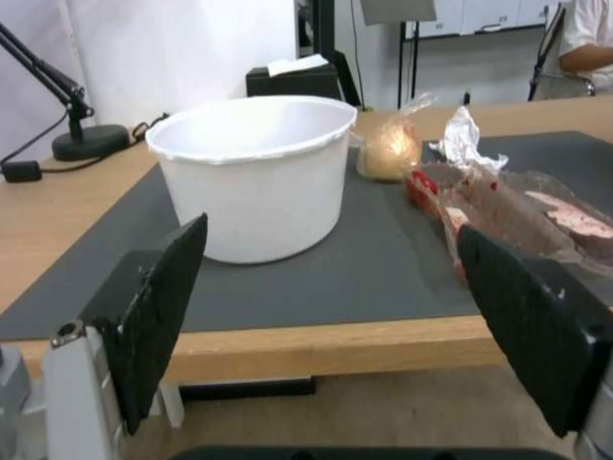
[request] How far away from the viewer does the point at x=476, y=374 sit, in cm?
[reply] Roughly 122.8 centimetres
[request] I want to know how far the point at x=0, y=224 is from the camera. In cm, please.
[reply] Roughly 46.4 centimetres
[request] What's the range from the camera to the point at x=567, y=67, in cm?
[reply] Roughly 174.0 centimetres
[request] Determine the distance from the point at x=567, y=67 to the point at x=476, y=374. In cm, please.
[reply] Roughly 140.4 centimetres
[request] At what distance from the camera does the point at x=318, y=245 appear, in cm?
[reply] Roughly 36.3 centimetres
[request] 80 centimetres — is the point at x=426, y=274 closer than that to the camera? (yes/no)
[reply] Yes
